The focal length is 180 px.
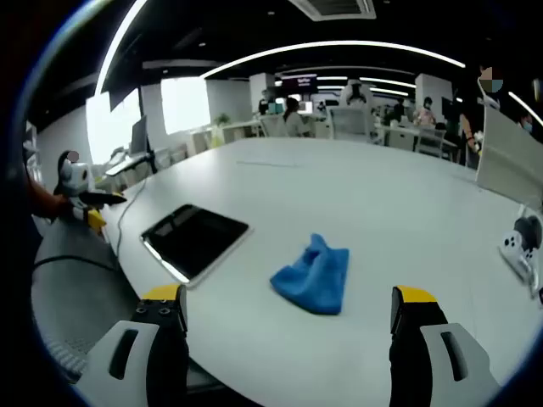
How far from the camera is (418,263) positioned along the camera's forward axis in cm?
21.0

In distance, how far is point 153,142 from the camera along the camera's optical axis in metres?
3.77

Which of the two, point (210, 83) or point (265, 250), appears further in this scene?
point (210, 83)

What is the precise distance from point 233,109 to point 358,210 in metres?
6.60

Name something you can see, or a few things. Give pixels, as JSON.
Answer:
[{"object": "bright window", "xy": [185, 102]}]

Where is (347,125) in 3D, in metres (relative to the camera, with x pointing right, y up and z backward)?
(0.695, 0.869, -1.646)

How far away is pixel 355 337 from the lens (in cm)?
14.3

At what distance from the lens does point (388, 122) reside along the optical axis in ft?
8.21

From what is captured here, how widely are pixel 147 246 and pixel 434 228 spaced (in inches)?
23.34

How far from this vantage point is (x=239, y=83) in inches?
214.17

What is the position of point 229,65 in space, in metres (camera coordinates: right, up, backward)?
(-1.580, 4.359, -4.037)

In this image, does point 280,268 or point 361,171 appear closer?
point 280,268

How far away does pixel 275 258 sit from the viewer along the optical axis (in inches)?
10.23

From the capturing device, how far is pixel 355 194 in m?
0.41

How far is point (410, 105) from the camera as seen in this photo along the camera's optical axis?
3389 millimetres

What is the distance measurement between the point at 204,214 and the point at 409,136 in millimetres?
3002

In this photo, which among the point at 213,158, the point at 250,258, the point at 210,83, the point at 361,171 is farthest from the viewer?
the point at 210,83
